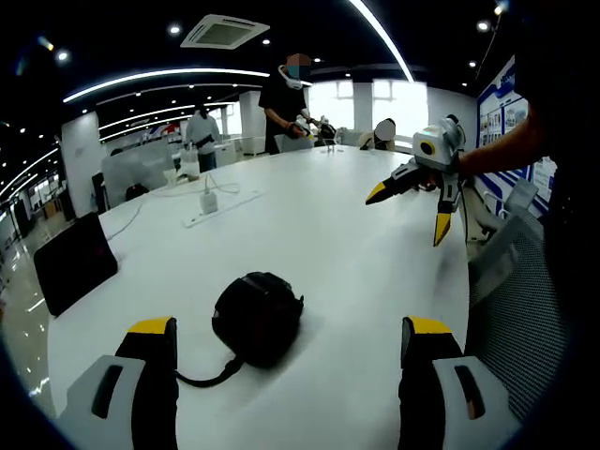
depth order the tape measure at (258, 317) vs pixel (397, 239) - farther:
Pixel (397, 239)
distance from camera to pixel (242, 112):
544.0 cm
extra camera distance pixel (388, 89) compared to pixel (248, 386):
371.4 cm
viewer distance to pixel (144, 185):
87.5 cm
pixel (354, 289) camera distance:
26.9 cm
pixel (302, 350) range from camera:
19.3 cm
